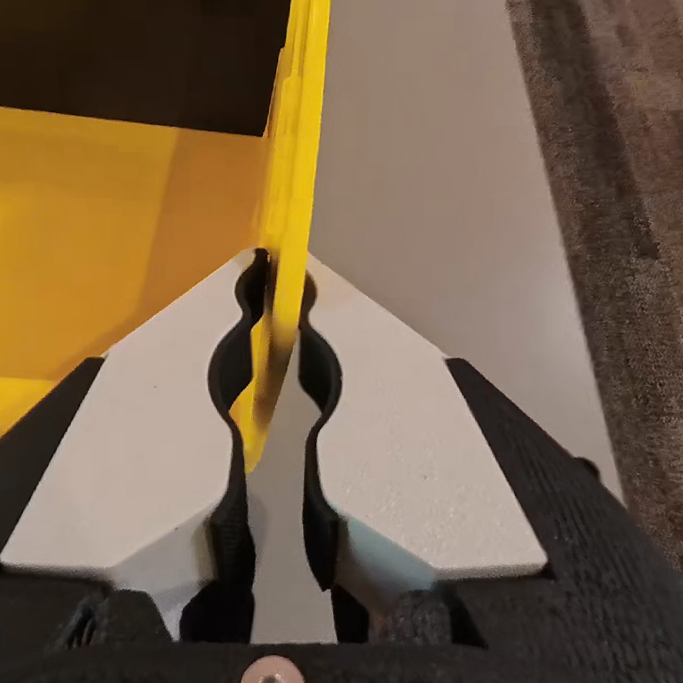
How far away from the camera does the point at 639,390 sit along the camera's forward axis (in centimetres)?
105.9

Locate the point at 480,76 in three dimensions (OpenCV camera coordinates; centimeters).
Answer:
(7.0, -13.8, 28.9)

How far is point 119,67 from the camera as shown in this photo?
0.664 ft

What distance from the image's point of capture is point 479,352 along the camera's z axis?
0.766ft

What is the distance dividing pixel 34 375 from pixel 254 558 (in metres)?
0.10

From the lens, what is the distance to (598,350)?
3.523ft

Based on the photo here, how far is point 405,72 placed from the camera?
0.922 ft

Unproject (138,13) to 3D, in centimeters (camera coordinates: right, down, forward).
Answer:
(-7.1, -11.5, 18.0)

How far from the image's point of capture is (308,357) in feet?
0.36

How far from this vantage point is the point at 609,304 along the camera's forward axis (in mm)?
1113

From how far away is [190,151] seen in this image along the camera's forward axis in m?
0.23

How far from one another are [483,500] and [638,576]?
0.058 ft

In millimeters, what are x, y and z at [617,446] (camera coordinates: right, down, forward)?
(450, 168, 1013)

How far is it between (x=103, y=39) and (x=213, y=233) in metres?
0.08

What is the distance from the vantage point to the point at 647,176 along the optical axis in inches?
49.09
